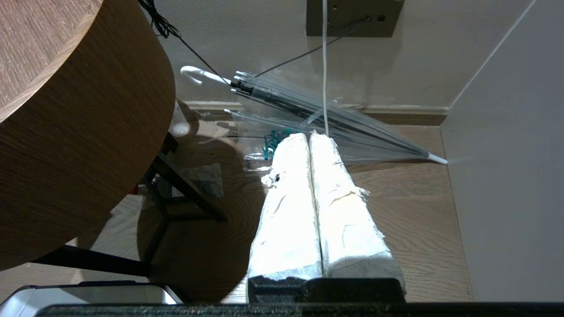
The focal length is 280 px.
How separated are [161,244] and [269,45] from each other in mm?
574

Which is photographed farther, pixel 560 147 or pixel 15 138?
pixel 560 147

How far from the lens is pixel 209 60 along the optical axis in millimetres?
678

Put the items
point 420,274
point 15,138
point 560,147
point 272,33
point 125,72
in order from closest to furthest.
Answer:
point 15,138, point 125,72, point 560,147, point 272,33, point 420,274

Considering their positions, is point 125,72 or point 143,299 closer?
point 125,72

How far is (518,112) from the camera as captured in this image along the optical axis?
0.52 meters

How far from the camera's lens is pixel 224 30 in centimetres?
59.4

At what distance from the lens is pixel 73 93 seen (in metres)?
0.22

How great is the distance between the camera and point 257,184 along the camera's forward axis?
811mm

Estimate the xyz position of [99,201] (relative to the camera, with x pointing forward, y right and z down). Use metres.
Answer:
(0.299, -0.194, 0.043)

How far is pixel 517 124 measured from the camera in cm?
52.6

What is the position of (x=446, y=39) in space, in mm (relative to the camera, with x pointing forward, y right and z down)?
(583, 344, -253)

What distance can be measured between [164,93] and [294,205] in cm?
31.8

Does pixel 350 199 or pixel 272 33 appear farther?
pixel 272 33

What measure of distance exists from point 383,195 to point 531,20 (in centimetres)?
47.8

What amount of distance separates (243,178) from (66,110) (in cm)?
60.4

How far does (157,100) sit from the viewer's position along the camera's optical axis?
0.33 m

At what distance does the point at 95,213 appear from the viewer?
0.998 ft

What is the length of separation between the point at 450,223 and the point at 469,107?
303 mm

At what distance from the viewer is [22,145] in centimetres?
20.5

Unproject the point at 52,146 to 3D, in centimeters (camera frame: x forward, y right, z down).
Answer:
(22.4, -18.3, -1.2)

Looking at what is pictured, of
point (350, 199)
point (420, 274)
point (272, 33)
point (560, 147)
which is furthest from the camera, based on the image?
point (420, 274)

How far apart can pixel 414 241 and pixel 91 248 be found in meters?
0.86
